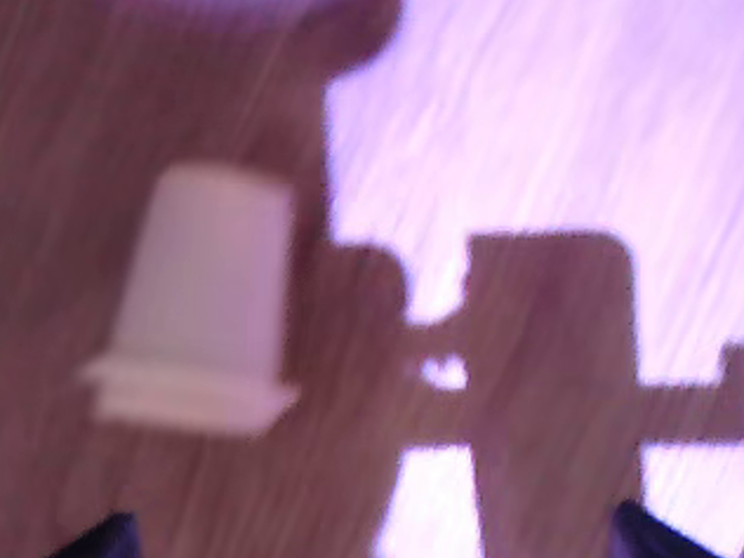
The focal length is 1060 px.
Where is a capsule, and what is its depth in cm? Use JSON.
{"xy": [196, 304], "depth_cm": 20.6}
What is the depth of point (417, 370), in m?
0.205
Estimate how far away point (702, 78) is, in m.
0.199
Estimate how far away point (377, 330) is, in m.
0.205
